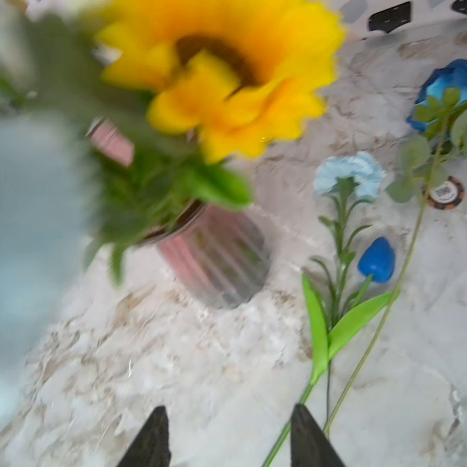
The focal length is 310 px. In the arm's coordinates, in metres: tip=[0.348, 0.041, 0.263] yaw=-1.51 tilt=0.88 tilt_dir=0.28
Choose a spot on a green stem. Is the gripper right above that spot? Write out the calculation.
Green stem: pixel (277, 445)
Where the gripper would land: (293, 393)
Gap right in the picture ≈ -0.019 m
Gap up in the picture ≈ -0.045 m
Picture right, in the arm's axes = (cos(yaw), sin(yaw)) = (cos(-1.51), sin(-1.51)) = (0.061, -0.998)
Picture up, in the arm's axes = (-sin(yaw), cos(yaw)) = (0.998, 0.061)
Move = gap right · picture right + gap up · picture up = -0.019 · (0.061, -0.998) + (-0.045) · (0.998, 0.061) = (-0.046, 0.016) m
New position = tip + move = (0.348, 0.041) + (-0.046, 0.016) = (0.302, 0.057) m
Distance to move = √((-0.046)² + 0.016²) = 0.049 m
Lined up (within 0.02 m)? 0.049 ≥ 0.02, so no
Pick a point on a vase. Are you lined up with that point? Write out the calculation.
Vase: pixel (213, 248)
Where the gripper would land: (293, 393)
Gap right in the picture ≈ -0.048 m
Gap up in the picture ≈ 0.106 m
Picture right, in the arm's axes = (cos(yaw), sin(yaw)) = (cos(-1.51), sin(-1.51)) = (0.061, -0.998)
Picture up, in the arm's axes = (-sin(yaw), cos(yaw)) = (0.998, 0.061)
Move = gap right · picture right + gap up · picture up = -0.048 · (0.061, -0.998) + 0.106 · (0.998, 0.061) = (0.103, 0.054) m
New position = tip + move = (0.348, 0.041) + (0.103, 0.054) = (0.451, 0.095) m
Distance to move = √(0.103² + 0.054²) = 0.116 m
Lined up (within 0.02 m)? 0.116 ≥ 0.02, so no
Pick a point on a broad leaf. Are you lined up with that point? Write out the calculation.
Broad leaf: pixel (313, 301)
Where the gripper would land: (293, 393)
Gap right in the picture ≈ 0.028 m
Gap up in the picture ≈ 0.085 m
Picture right, in the arm's axes = (cos(yaw), sin(yaw)) = (cos(-1.51), sin(-1.51)) = (0.061, -0.998)
Picture up, in the arm's axes = (-sin(yaw), cos(yaw)) = (0.998, 0.061)
Move = gap right · picture right + gap up · picture up = 0.028 · (0.061, -0.998) + 0.085 · (0.998, 0.061) = (0.087, -0.023) m
New position = tip + move = (0.348, 0.041) + (0.087, -0.023) = (0.435, 0.018) m
Distance to move = √(0.087² + (-0.023)²) = 0.090 m
Lined up (within 0.02 m)? 0.090 ≥ 0.02, so no
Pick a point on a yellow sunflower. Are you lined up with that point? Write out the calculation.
Yellow sunflower: pixel (258, 48)
Where the gripper would land: (293, 393)
Gap right in the picture ≈ 0.017 m, after correcting for the viewing angle (in raw pixels, the point is left of the landing spot)
Gap up in the picture ≈ 0.113 m
Picture right, in the arm's axes = (cos(yaw), sin(yaw)) = (cos(-1.51), sin(-1.51)) = (0.061, -0.998)
Picture up, in the arm's axes = (-sin(yaw), cos(yaw)) = (0.998, 0.061)
Move = gap right · picture right + gap up · picture up = 0.017 · (0.061, -0.998) + 0.113 · (0.998, 0.061) = (0.114, -0.010) m
New position = tip + move = (0.348, 0.041) + (0.114, -0.010) = (0.462, 0.031) m
Distance to move = √(0.114² + (-0.010)²) = 0.114 m
Lined up (within 0.02 m)? 0.114 ≥ 0.02, so no
